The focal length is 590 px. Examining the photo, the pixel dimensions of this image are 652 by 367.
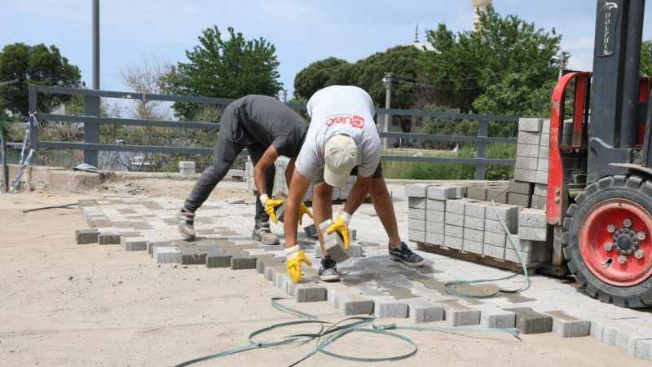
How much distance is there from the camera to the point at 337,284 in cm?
423

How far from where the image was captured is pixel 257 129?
5520 millimetres

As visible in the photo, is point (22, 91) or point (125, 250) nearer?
point (125, 250)

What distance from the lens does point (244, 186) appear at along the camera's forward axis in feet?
32.9

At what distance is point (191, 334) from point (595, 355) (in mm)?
2137

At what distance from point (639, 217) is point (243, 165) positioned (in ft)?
31.5

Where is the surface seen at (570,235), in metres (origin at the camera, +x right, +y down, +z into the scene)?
(1.67, 0.35, 4.05)

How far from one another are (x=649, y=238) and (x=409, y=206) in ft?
7.23

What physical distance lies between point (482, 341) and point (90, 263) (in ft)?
10.5

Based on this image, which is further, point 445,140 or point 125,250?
point 445,140

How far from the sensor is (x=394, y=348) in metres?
3.10

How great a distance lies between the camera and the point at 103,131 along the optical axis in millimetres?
11688

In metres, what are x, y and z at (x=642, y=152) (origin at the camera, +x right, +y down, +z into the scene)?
(2.01, -0.20, 3.77)

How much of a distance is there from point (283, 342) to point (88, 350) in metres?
0.97

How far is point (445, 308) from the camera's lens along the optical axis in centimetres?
360

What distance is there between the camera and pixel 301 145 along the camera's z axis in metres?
5.31

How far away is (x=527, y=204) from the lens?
4.75 m

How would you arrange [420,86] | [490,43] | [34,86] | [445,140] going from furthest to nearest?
[420,86] → [490,43] → [445,140] → [34,86]

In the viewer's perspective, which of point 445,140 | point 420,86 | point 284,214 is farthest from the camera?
point 420,86

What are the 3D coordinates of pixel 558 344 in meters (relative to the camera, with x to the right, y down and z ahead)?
(1.27, 0.88, 3.24)

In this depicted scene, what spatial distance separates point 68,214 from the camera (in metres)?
7.55

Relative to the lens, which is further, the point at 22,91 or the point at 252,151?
the point at 22,91

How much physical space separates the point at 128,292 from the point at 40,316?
0.65 m
